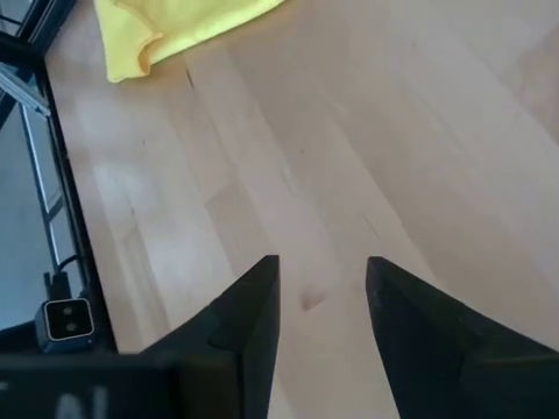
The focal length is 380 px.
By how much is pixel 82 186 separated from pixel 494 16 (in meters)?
0.47

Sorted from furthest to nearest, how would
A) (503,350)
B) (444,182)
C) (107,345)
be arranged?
(107,345) → (444,182) → (503,350)

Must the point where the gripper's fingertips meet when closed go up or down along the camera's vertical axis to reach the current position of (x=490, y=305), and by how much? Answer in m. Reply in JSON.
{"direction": "down", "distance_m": 0.034}

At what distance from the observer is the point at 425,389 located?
0.07 metres

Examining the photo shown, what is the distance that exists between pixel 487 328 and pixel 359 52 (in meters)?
0.24

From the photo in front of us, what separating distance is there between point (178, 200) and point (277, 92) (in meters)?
0.14

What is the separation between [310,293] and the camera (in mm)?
272

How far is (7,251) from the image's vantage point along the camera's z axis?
241.8 cm

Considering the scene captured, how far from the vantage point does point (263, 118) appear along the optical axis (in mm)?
317

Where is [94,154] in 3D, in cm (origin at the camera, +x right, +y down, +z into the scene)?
(-23.0, -6.9, 48.1)

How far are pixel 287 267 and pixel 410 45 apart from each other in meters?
0.18

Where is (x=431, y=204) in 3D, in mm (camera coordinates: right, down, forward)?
(93, -3, 228)

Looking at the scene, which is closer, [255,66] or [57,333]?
[255,66]

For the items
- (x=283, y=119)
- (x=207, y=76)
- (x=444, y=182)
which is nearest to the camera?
(x=444, y=182)

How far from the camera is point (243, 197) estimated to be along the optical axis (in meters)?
0.32

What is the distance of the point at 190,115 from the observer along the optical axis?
0.38 m

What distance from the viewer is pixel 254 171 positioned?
317mm

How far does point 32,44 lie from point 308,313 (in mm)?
605

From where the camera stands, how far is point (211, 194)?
0.35 m

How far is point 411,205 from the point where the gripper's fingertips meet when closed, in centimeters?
14.5

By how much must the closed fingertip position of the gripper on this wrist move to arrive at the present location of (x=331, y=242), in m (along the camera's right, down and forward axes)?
(0.022, 0.005, 0.158)

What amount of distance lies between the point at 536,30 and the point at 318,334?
0.750 feet

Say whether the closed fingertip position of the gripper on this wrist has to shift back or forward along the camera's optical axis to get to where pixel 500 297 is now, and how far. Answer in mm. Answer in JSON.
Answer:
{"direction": "forward", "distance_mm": 92}

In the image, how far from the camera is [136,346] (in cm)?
38.9

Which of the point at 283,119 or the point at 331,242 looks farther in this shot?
the point at 283,119

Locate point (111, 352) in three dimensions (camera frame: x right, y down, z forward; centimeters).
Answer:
(-18.0, 15.3, 41.0)

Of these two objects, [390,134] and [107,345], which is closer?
[390,134]
